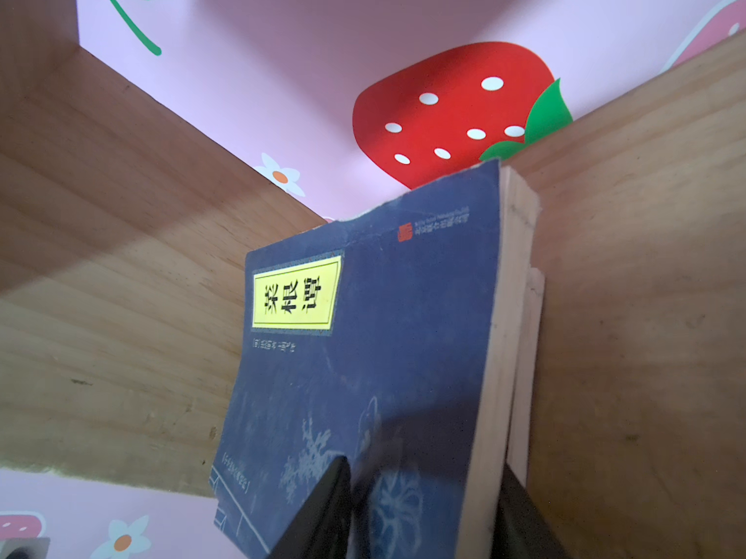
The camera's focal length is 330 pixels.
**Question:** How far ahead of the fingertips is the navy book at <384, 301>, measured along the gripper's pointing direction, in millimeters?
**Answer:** roughly 34 millimeters

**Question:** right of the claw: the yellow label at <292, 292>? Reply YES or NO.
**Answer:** NO

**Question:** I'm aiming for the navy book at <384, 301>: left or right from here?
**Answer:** left

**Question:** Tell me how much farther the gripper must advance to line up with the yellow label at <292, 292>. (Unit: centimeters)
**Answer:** roughly 8.1 centimeters

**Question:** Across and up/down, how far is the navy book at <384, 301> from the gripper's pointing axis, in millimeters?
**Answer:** 12 millimeters to the left; 35 millimeters up

